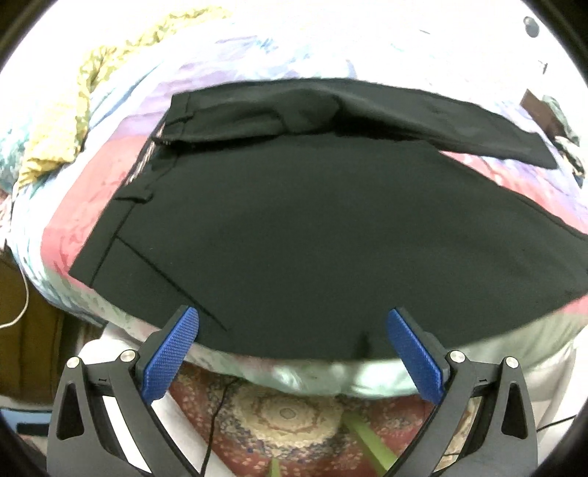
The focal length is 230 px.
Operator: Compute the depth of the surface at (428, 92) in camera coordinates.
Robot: Estimated at 0.304 m.
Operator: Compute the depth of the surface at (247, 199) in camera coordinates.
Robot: Estimated at 0.180 m.
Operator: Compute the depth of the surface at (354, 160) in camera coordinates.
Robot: Estimated at 0.201 m.
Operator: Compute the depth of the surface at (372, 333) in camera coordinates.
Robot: Estimated at 0.125 m.
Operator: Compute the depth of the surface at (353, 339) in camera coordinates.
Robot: Estimated at 0.124 m.
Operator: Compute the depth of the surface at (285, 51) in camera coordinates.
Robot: Estimated at 0.405 m.
